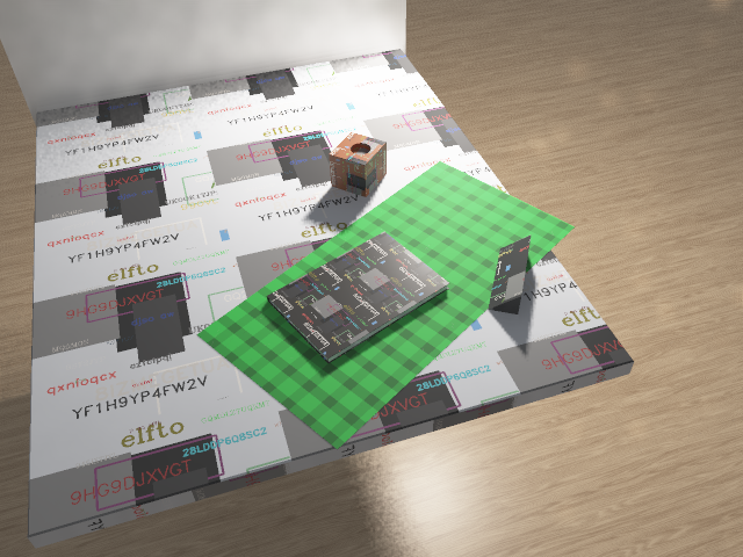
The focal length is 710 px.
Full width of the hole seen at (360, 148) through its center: 33 mm
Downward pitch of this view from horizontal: 45 deg
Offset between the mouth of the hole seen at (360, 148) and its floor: 10 mm
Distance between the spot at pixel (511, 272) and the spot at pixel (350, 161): 317 mm
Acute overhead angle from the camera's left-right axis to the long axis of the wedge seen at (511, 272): 75 deg
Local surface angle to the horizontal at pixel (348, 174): 90 deg
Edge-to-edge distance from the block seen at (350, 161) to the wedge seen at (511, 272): 240 mm
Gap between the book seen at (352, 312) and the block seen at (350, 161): 101 mm
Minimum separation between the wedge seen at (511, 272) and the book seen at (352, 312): 59 mm
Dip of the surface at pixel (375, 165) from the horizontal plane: 89 deg
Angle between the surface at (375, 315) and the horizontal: 0 deg
